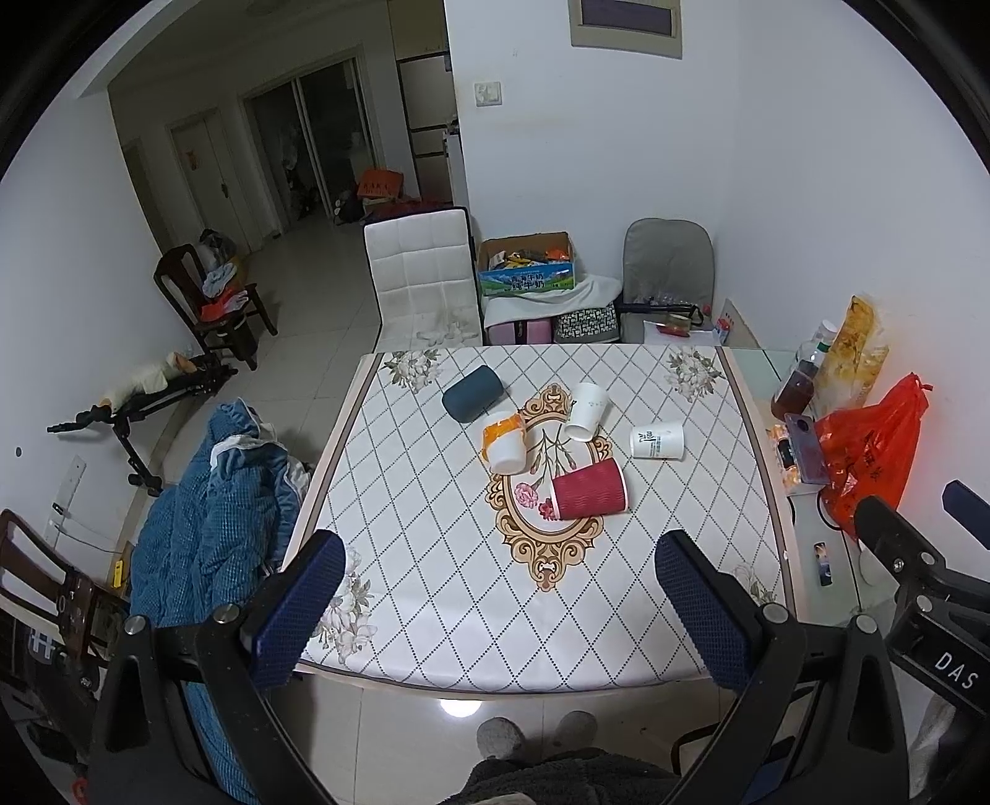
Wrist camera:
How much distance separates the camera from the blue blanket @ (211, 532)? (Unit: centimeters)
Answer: 85.0 centimetres.
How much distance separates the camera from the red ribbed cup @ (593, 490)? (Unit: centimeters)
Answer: 54.6 centimetres.
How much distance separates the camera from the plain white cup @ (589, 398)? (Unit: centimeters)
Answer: 67.0 centimetres.
